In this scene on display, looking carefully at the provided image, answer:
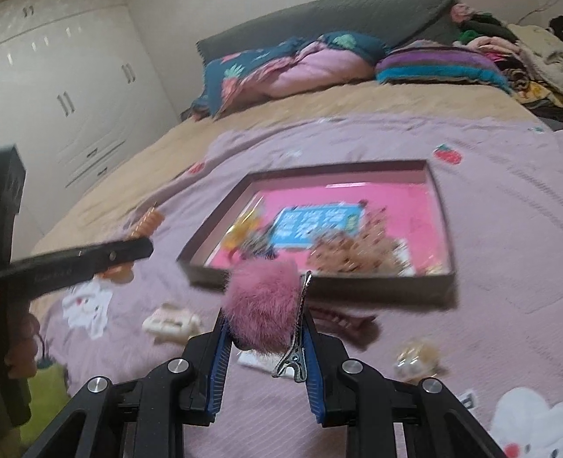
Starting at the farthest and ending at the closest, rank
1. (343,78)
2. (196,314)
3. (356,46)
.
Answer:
(343,78) → (356,46) → (196,314)

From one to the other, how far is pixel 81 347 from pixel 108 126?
2.419 m

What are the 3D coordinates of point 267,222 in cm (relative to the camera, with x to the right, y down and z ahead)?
(-2.0, -1.0, 39.3)

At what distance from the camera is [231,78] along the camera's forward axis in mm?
1226

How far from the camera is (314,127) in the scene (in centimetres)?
65.6

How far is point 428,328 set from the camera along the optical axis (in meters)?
0.195

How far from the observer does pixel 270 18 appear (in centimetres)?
168.1

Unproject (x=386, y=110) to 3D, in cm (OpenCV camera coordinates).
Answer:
(31.1, -35.0, 69.8)

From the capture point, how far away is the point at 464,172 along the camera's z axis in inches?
13.80

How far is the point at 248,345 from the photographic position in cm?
9.8

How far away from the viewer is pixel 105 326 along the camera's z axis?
1.031ft

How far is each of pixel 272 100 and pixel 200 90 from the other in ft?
5.155

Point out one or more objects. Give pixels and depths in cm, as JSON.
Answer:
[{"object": "fluffy pink pom-pom clip", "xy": [263, 307], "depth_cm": 9.7}]

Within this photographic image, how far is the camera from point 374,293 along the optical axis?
0.226m

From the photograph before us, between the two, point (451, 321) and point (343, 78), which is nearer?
point (451, 321)

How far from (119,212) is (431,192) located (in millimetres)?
759

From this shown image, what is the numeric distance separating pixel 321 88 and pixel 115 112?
198.0cm

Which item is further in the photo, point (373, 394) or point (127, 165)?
point (127, 165)
